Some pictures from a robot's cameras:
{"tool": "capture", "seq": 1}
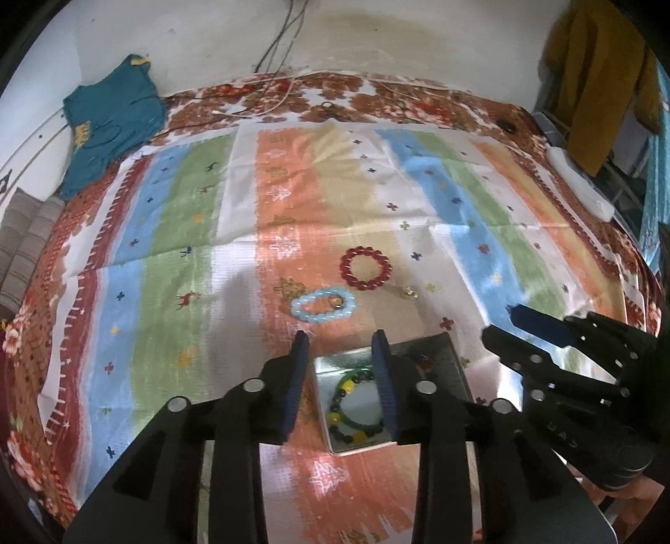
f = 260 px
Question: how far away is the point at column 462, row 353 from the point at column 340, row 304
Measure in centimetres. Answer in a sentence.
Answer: I get 16.9 cm.

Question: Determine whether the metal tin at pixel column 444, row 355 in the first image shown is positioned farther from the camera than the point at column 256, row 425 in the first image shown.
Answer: yep

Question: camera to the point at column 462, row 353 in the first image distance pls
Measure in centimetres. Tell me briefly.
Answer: Approximately 28.8 cm.

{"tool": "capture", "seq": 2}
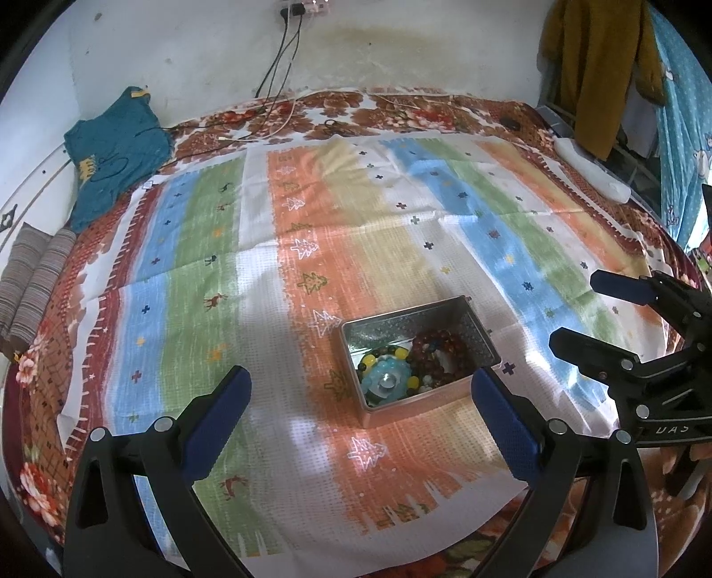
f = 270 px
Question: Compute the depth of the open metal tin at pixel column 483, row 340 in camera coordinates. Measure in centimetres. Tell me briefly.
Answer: 25.6 cm, roughly.

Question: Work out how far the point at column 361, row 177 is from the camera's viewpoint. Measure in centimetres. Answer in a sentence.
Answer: It's about 54.6 cm away.

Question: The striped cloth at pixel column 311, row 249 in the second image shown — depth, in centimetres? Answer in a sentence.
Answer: The camera is 41.2 cm from the striped cloth at pixel column 311, row 249 in the second image shown.

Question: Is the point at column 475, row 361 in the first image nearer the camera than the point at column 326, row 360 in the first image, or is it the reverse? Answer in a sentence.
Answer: The nearer one is the point at column 326, row 360 in the first image.

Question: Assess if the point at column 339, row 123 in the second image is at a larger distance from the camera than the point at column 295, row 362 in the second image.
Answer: yep

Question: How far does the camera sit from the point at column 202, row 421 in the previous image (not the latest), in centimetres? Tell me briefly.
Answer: 6.4 cm, roughly.

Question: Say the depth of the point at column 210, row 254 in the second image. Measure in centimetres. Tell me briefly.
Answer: Approximately 39.6 cm.

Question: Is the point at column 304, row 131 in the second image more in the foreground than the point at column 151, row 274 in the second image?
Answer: nope

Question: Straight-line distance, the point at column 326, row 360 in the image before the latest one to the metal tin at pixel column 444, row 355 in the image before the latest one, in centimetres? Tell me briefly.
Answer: 11.9 cm or so.

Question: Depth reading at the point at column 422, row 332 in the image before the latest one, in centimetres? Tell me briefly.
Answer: Close to 31.2 cm.

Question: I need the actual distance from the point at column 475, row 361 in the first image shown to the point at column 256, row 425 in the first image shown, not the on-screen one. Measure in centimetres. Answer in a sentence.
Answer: The distance is about 29.5 cm.

